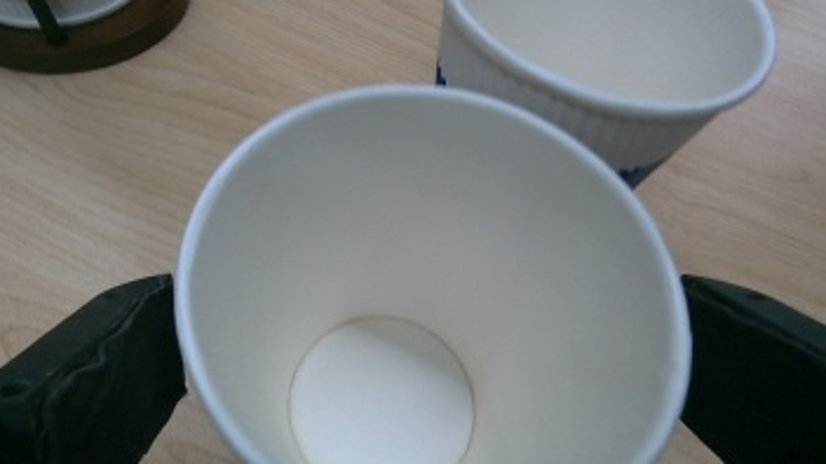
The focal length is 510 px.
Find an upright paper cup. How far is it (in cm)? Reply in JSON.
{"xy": [430, 319], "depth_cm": 12.7}
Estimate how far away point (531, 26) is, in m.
0.151
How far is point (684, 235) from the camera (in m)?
0.202
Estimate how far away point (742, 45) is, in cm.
12.1
